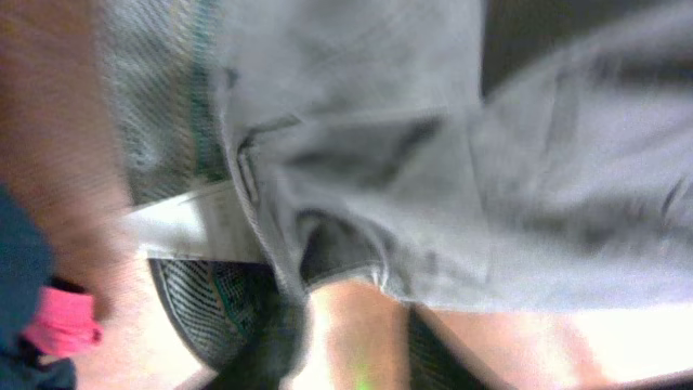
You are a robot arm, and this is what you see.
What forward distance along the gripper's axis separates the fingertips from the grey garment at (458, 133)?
6.6 cm
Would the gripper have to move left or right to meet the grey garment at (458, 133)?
right
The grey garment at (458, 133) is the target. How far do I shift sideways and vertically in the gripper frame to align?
4.5 cm to the right, then 3.3 cm up
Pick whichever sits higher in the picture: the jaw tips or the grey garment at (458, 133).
the grey garment at (458, 133)
